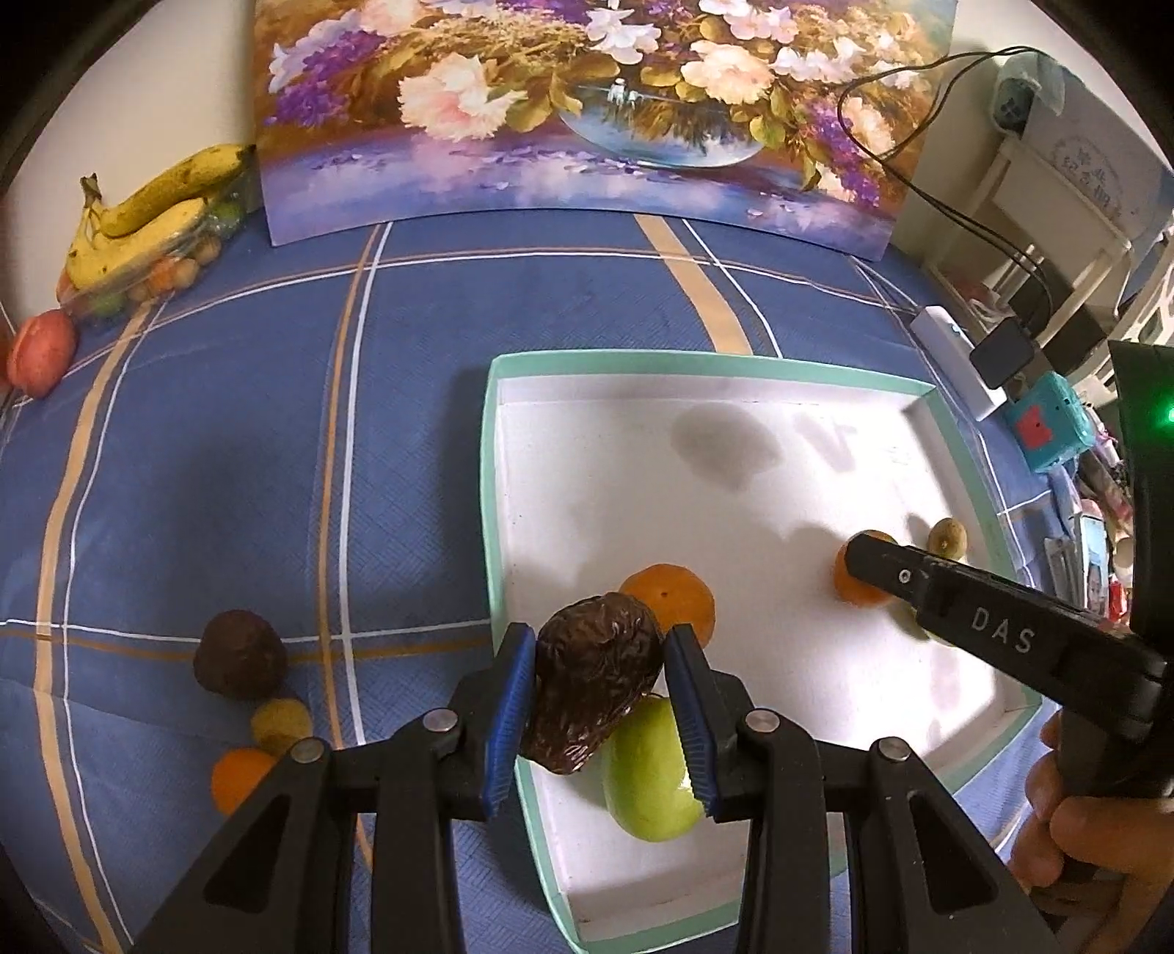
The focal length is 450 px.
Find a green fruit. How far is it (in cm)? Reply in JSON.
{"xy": [650, 778], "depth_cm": 11.7}
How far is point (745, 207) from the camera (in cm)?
30.9
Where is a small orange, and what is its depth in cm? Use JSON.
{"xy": [672, 599], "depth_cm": 14.7}
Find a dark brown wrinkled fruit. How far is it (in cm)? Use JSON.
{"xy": [595, 683], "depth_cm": 11.1}
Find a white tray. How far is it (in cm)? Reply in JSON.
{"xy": [489, 514], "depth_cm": 15.0}
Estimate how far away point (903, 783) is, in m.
0.054
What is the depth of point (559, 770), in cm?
11.6
